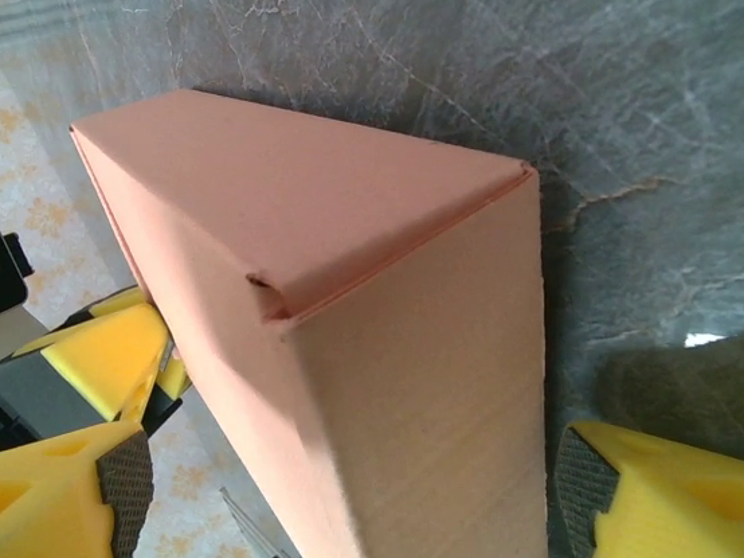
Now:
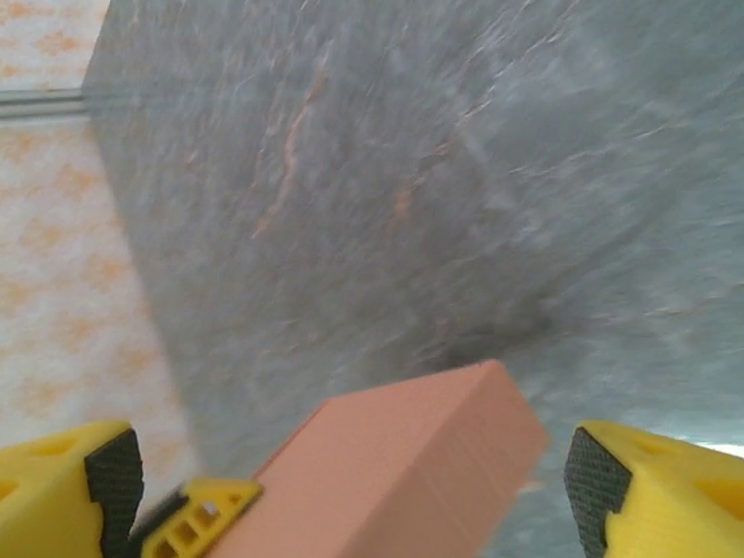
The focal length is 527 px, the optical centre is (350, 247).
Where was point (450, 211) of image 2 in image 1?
hidden
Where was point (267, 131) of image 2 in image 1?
[65, 22]
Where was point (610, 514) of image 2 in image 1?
on the gripper
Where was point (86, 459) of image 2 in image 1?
on the gripper
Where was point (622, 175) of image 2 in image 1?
out of view
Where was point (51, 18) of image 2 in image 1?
out of view
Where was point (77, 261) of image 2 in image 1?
[19, 209]
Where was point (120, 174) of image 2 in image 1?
[27, 105]
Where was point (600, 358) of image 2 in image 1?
hidden
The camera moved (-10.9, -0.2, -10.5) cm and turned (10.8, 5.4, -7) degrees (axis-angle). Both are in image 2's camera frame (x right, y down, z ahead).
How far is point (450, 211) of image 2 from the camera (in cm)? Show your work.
Same point in image 1: hidden, so can't triangulate
Depth ≈ 27.8 cm
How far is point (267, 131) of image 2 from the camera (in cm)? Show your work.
Same point in image 1: (65, 22)
Lens distortion: small
Without the rotation = (65, 22) rotated by (-10.8, -5.4, 7) degrees = (43, 88)
Disparity in x = 43 - 267 = -224 px
Pixels from centre = 43 - 350 = -307 px
Depth = (focal length * move right - pixels from centre * move ahead) / disparity = (527 * (-10.9) - (-307) * (-10.5)) / (-224) = (-5744.3 - 3223.5) / (-224) = -8967.8 / (-224) = 40.0 cm
